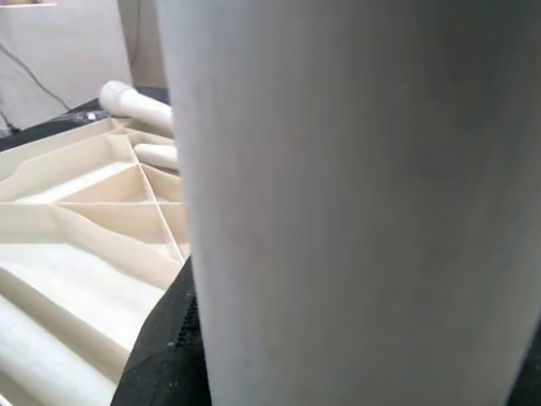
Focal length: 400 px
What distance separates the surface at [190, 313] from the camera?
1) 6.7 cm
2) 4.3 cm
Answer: 1) 6.7 cm
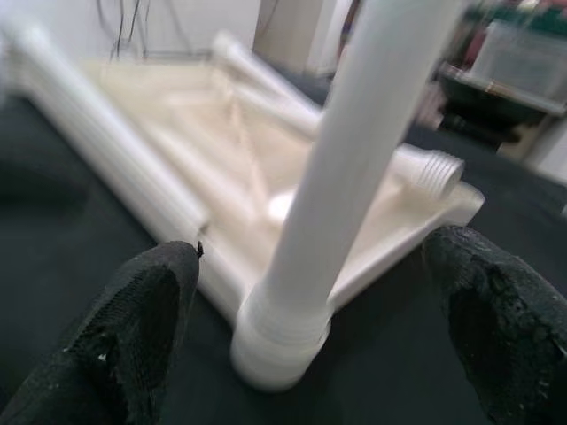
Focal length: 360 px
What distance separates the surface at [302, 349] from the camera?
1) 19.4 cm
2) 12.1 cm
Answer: 1) 19.4 cm
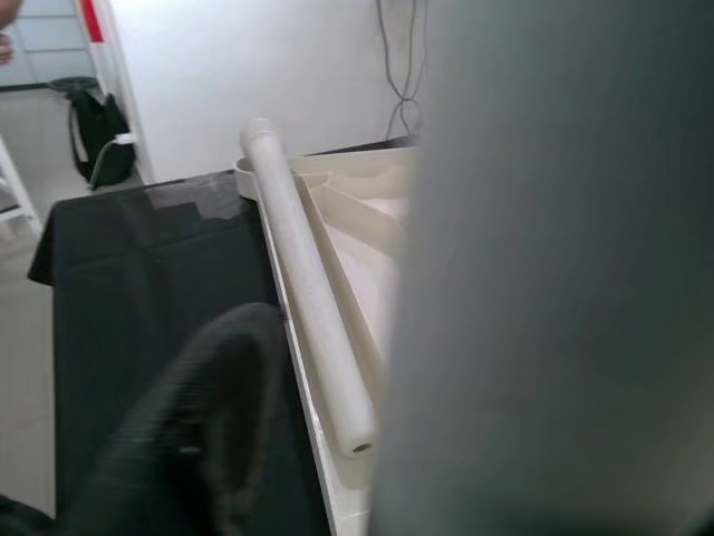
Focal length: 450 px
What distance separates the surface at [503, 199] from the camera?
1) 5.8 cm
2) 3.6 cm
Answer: 1) 5.8 cm
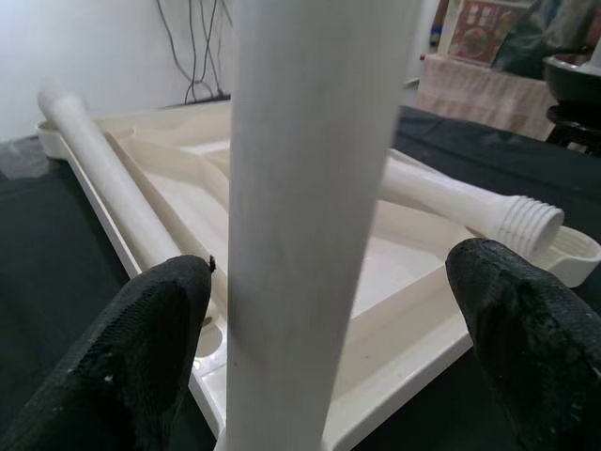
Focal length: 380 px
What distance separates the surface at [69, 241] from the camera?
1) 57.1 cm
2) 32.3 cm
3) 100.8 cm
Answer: 2) 32.3 cm
